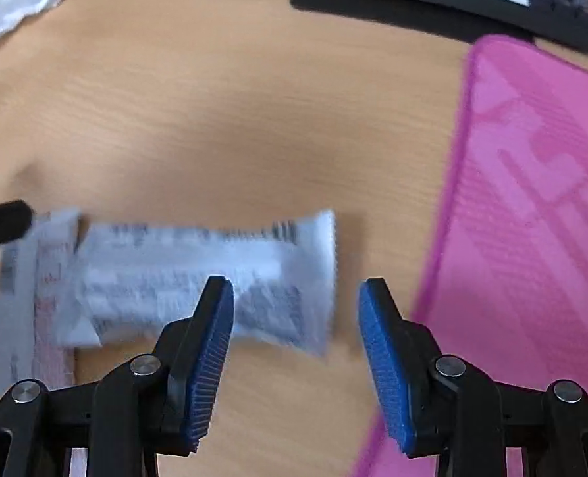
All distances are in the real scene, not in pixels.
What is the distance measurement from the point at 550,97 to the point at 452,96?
0.06m

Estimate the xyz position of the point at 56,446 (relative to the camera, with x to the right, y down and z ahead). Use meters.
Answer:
(-0.048, 0.045, 0.066)

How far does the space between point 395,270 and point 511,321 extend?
5.4 centimetres

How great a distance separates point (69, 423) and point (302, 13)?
26.0 centimetres

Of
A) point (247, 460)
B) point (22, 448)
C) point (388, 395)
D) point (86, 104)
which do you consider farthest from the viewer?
point (86, 104)

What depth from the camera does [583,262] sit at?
0.15 m

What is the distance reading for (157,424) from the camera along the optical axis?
0.228 feet

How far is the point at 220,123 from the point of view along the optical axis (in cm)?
20.5

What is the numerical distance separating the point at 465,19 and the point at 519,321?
0.20m

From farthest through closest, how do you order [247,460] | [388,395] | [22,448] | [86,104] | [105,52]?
[105,52] → [86,104] → [247,460] → [388,395] → [22,448]

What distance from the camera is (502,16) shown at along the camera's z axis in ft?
0.71

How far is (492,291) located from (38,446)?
0.16m

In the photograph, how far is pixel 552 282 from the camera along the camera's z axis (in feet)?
0.50

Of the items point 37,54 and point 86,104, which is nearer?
point 86,104

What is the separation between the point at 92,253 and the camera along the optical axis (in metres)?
0.16

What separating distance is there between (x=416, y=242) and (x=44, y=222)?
18.0cm

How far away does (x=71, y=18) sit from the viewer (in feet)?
0.89

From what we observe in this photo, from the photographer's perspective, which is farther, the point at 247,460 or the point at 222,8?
the point at 222,8

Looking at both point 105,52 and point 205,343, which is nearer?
point 205,343

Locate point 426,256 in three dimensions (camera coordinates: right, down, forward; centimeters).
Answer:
(5.6, 0.9, 16.7)

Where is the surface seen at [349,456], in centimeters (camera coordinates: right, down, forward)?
(2.0, 8.3, 13.7)

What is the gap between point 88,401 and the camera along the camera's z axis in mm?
74

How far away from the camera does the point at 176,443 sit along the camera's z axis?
68 millimetres
